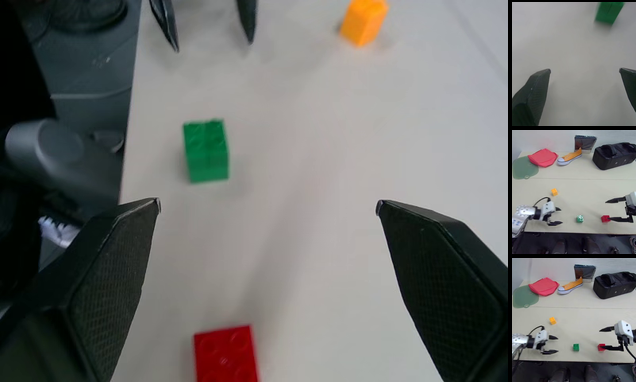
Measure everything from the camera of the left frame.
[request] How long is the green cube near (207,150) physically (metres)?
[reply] Approximately 0.044 metres
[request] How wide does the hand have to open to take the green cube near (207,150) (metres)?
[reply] Approximately 0.029 metres
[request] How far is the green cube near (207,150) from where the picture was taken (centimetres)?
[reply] Approximately 21.2 centimetres
